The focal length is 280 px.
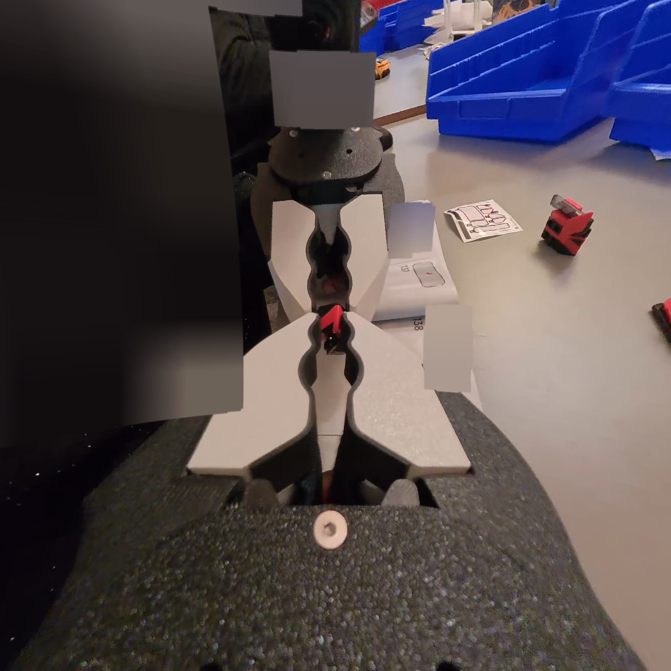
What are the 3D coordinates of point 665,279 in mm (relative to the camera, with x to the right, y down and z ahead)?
(225, -38, 192)

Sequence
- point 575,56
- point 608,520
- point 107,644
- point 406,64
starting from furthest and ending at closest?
point 406,64 > point 575,56 > point 608,520 > point 107,644

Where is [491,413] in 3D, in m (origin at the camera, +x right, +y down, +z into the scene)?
(0.089, 0.045, 0.161)

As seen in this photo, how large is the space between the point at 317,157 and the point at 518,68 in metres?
0.543

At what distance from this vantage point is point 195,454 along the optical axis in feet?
0.217

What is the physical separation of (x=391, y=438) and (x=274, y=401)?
0.111ft

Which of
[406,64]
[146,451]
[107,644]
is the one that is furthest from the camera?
[406,64]

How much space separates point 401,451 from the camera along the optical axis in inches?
2.66

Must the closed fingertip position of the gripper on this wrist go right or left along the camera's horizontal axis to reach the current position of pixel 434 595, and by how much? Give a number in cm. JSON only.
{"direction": "right", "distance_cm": 1.7}

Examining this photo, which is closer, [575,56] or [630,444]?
[630,444]

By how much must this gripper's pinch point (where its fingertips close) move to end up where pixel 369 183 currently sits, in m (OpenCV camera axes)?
(0.023, -0.086, 0.030)

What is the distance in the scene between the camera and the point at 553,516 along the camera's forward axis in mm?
56

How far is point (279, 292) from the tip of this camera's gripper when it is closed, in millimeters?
38

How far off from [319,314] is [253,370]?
0.068 m

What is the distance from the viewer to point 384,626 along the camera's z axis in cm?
4.0

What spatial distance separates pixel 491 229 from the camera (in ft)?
0.878

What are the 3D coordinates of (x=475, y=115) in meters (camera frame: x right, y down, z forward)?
(0.190, -0.298, 0.382)

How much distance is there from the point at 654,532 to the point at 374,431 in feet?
0.461

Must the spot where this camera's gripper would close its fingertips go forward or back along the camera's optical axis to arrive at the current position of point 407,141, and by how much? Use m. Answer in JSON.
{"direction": "forward", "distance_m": 0.331}

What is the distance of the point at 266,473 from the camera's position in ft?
0.216

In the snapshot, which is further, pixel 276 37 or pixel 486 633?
pixel 276 37

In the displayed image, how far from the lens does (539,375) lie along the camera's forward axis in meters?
0.169

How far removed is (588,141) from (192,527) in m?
0.513

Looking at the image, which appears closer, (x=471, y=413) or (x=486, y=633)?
(x=486, y=633)

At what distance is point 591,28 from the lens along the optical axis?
43.6 cm

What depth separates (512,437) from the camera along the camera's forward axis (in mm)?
151

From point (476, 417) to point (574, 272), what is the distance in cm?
21.0
